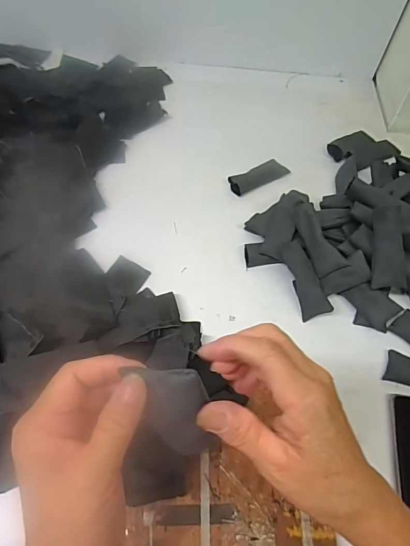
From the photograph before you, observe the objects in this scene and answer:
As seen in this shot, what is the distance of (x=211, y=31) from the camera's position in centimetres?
80.9

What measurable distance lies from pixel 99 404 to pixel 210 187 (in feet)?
1.617

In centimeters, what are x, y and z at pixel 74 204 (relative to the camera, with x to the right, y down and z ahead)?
(-19.5, -10.3, 56.6)

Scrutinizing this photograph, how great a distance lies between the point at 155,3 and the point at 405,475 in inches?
37.19

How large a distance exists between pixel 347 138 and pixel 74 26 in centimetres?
64.5

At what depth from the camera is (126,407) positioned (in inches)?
7.74

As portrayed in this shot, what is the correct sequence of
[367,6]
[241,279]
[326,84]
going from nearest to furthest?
[241,279] → [367,6] → [326,84]

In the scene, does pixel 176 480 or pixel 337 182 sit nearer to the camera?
pixel 176 480

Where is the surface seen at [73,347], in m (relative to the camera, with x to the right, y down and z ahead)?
(-0.160, 0.091, 0.460)

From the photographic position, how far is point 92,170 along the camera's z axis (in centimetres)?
63.1

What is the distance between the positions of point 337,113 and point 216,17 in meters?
0.328

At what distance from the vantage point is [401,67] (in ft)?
2.320

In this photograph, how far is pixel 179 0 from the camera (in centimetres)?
79.2

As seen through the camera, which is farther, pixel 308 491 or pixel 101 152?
pixel 101 152

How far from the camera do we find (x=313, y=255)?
52.7 centimetres

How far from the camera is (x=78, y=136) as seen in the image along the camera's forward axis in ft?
2.131

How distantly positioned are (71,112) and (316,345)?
568mm

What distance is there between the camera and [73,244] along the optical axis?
55.3 centimetres

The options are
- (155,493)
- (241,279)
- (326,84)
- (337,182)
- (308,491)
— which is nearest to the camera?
(308,491)

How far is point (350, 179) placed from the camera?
2.080ft

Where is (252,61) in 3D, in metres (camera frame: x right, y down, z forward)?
(0.105, -0.462, 0.826)

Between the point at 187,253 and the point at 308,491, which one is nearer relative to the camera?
the point at 308,491

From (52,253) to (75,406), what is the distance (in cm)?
38.4
